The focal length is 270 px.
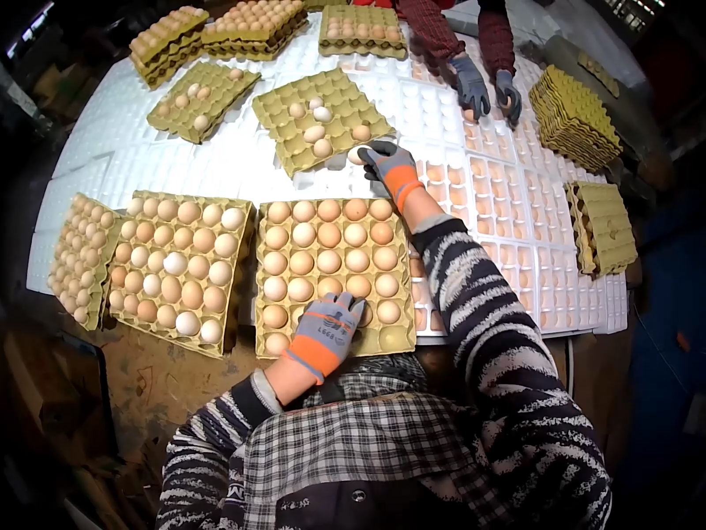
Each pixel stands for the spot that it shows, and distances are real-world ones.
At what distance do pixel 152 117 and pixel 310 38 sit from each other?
606 millimetres

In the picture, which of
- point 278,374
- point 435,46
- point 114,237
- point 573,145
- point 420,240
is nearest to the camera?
point 278,374

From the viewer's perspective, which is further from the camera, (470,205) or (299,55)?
(299,55)

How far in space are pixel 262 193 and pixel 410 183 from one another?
13.63 inches

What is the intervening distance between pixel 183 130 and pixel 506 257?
0.929 meters

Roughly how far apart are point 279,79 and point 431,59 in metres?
0.540

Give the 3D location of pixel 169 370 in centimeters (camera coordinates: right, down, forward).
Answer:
(-102.4, 59.3, 117.6)

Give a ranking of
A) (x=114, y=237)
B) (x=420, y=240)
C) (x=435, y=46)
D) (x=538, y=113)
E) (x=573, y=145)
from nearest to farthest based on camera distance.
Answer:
(x=420, y=240), (x=114, y=237), (x=435, y=46), (x=573, y=145), (x=538, y=113)

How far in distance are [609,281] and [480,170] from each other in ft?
2.048

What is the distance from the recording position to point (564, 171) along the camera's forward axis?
69.0 centimetres

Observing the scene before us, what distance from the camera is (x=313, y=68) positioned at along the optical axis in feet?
2.223

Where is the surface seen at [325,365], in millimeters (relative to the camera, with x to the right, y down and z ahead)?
(-37, 133, 342)

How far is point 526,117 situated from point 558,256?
51.3 cm

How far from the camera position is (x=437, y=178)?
63.0cm

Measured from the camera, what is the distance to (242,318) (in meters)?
0.528

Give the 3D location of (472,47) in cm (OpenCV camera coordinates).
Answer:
(49.5, -90.8, 77.6)

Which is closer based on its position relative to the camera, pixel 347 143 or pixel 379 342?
pixel 379 342

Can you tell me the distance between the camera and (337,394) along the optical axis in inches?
14.89

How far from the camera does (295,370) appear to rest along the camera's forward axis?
1.081 ft

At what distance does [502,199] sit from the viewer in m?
0.640

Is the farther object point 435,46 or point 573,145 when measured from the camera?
point 573,145

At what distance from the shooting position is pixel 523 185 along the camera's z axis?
63.7 cm

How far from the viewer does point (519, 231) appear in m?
0.637
